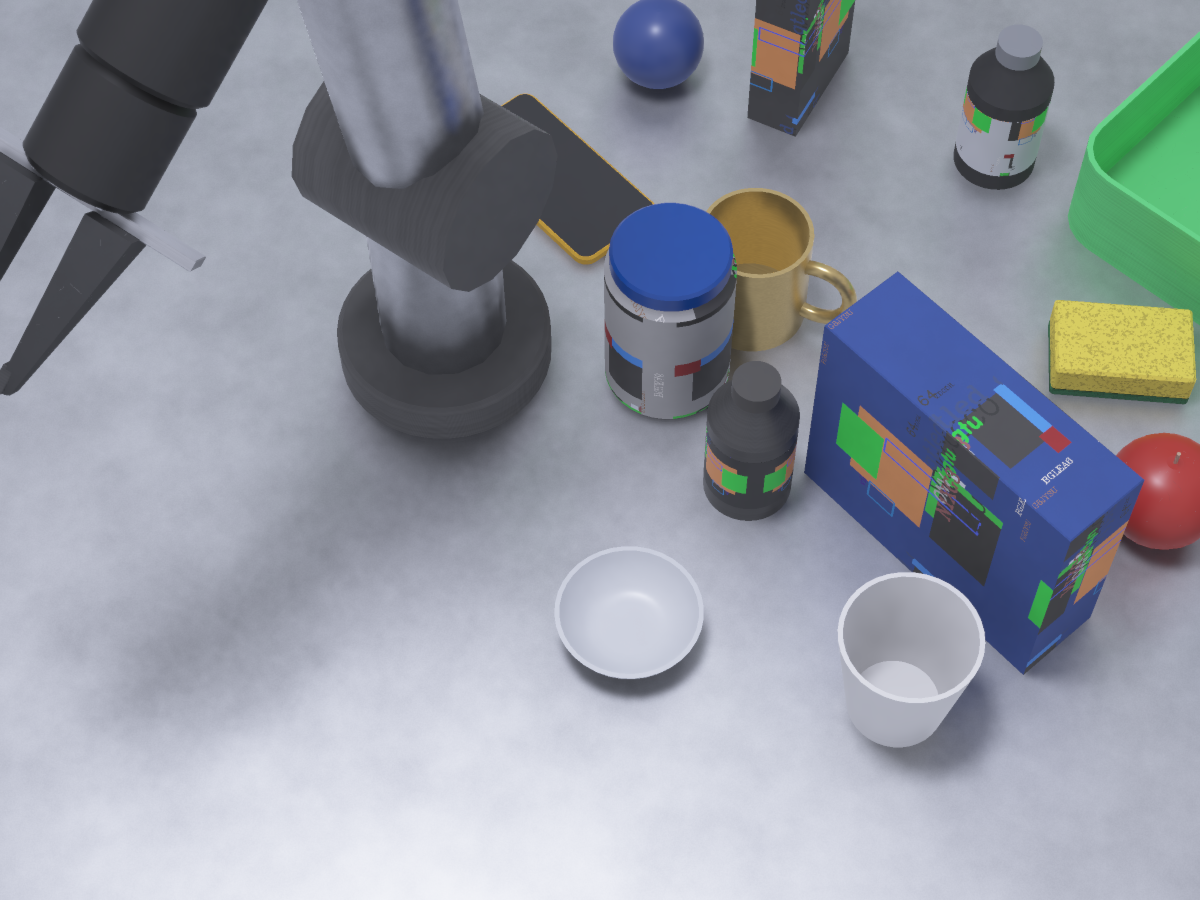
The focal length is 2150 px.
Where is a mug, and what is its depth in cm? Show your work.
Pixel: (767, 248)
Edge pixels: (769, 189), (795, 331)
Size in the image = √((795 - 769)² + (331 - 189)²) = 144 px
Actual size ≈ 9.9 cm
Distance from the camera = focal length × actual size / size in the image = 2150 × 9.9 / 144 = 147.8 cm
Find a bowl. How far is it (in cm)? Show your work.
Pixel: (629, 612)
Edge pixels: (555, 612), (703, 612)
Size in the image = 703 - 555 = 148 px
Actual size ≈ 9.2 cm
Distance from the camera = focal length × actual size / size in the image = 2150 × 9.2 / 148 = 133.6 cm
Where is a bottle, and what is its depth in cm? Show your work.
Pixel: (1004, 111)
Edge pixels: (965, 96), (1046, 117)
Size in the image = √((1046 - 965)² + (117 - 96)²) = 84 px
Actual size ≈ 5.7 cm
Distance from the camera = focal length × actual size / size in the image = 2150 × 5.7 / 84 = 145.9 cm
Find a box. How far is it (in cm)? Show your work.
Pixel: (966, 469)
Edge pixels: (823, 336), (1099, 591)
Size in the image = √((1099 - 823)² + (591 - 336)²) = 376 px
Actual size ≈ 22.9 cm
Distance from the camera = focal length × actual size / size in the image = 2150 × 22.9 / 376 = 130.9 cm
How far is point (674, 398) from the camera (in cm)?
140.8
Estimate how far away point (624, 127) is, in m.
1.572
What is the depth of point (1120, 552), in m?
1.378
